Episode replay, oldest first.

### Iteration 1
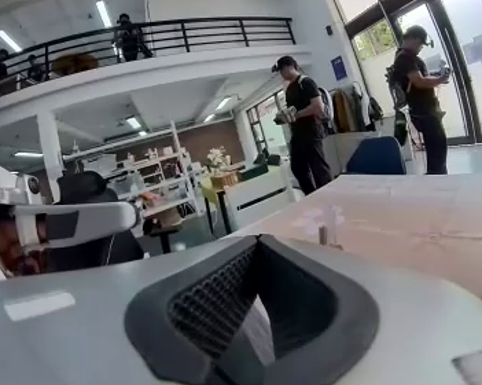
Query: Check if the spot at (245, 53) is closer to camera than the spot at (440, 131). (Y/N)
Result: N
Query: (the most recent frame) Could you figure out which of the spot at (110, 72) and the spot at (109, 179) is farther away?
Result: The spot at (109, 179)
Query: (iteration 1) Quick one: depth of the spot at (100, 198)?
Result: 1.28 m

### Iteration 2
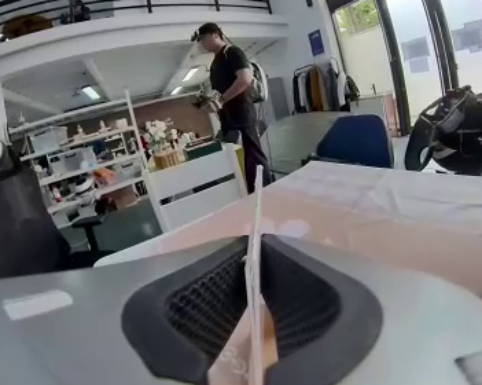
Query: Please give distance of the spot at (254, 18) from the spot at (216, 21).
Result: 0.81 m
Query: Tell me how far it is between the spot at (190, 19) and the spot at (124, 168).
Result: 2.59 m
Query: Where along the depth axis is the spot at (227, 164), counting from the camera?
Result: 0.82 m
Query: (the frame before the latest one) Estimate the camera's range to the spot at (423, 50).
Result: 2.00 m
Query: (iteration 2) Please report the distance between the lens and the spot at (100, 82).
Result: 3.93 m
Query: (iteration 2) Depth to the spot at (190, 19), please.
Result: 2.52 m
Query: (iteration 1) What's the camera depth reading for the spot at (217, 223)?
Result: 3.48 m
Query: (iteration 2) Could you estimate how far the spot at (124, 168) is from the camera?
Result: 3.07 m
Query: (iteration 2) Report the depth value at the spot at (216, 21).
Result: 2.69 m
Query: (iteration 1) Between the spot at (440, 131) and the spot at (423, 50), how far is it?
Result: 2.11 m
